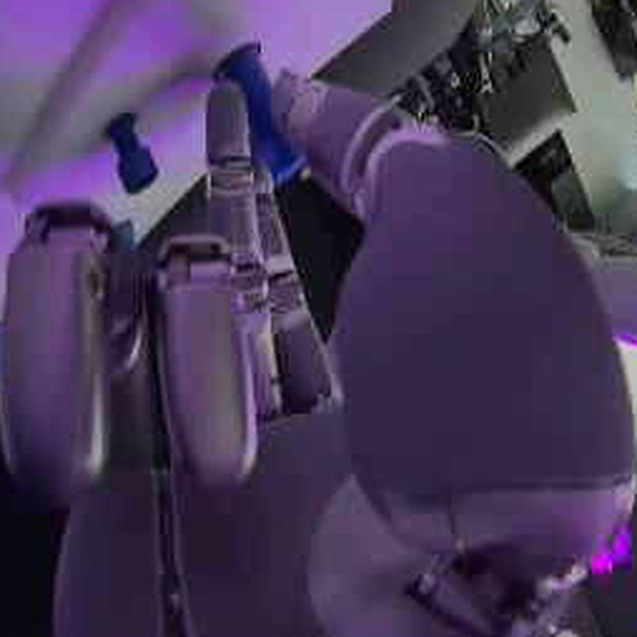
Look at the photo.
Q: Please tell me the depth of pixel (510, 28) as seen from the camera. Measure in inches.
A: 39.7 inches.
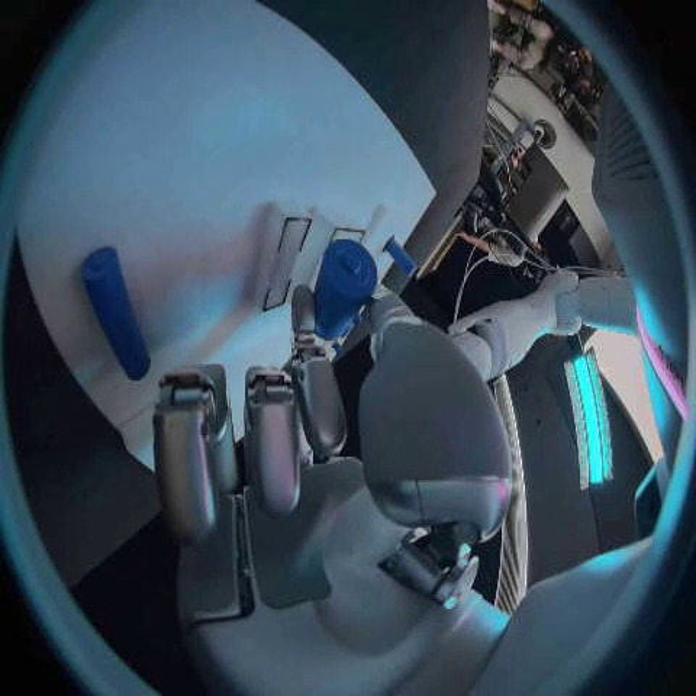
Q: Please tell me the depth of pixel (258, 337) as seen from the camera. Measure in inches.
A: 6.2 inches.
